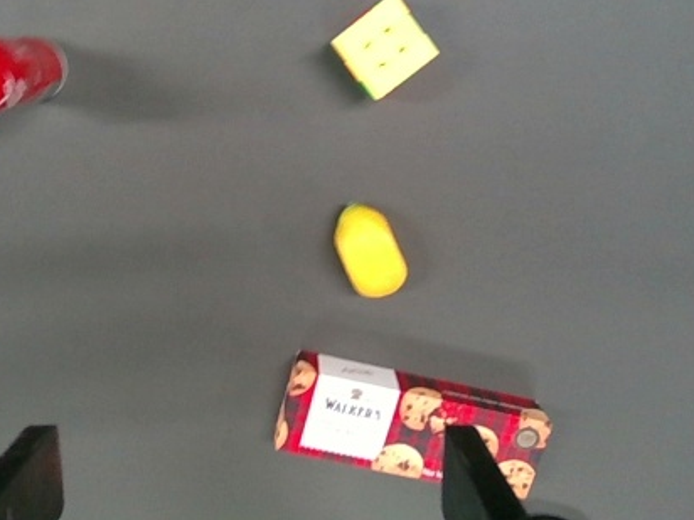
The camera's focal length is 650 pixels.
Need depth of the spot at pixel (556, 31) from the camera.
Relative to the camera, the spot at pixel (556, 31) sits at a depth of 21.3 in.
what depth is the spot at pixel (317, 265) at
In camera coordinates, the spot at pixel (317, 265) has a depth of 23.0 in.
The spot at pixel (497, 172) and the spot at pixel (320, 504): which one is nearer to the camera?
In this photo, of the spot at pixel (497, 172) and the spot at pixel (320, 504), the one closer to the camera is the spot at pixel (497, 172).
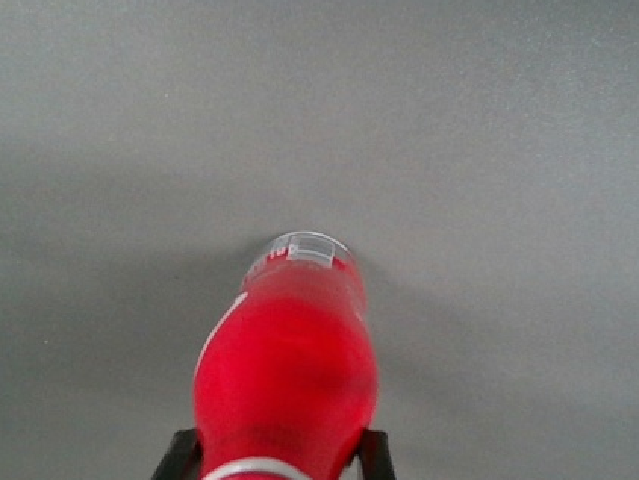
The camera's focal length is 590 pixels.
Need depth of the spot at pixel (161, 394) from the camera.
Relative to the camera, the spot at pixel (161, 394) sits at a depth of 11.0 in.
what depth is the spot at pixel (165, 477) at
In camera coordinates, the spot at pixel (165, 477) has a depth of 4.9 in.
